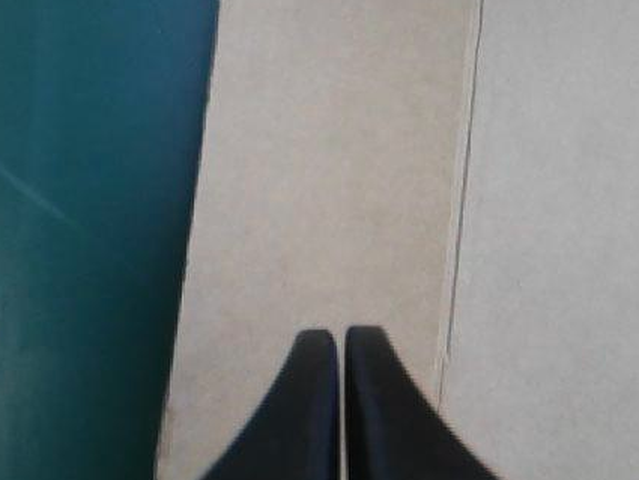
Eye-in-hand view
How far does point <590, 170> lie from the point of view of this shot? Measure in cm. Looks like 27.2 centimetres.
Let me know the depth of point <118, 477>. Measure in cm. It's about 24.6 centimetres away.
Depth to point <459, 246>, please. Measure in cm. 26.4 centimetres from the camera.
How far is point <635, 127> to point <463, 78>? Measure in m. Around 0.068 metres.
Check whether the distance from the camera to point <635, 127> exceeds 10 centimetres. Yep
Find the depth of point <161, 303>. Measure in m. Estimated at 0.248 metres.
